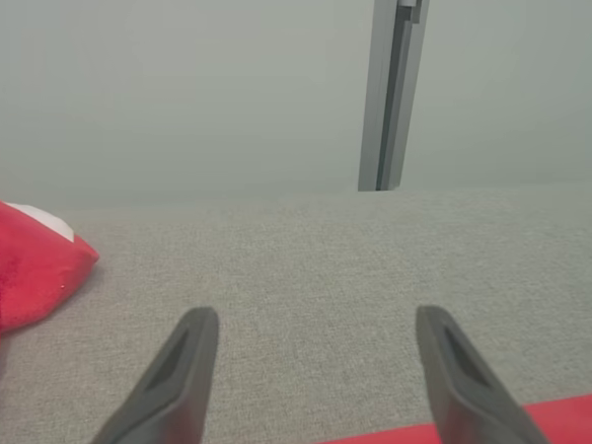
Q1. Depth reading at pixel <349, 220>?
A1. 36.8 cm

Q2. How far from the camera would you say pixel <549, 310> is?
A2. 26.3 cm

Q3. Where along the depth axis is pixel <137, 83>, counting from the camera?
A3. 63.3 cm

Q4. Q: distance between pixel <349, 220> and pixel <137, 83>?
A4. 39.1 cm

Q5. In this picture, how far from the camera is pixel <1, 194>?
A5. 67.1 cm

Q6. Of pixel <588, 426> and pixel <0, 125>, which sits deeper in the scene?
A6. Pixel <0, 125>

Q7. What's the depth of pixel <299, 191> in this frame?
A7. 73.7 cm

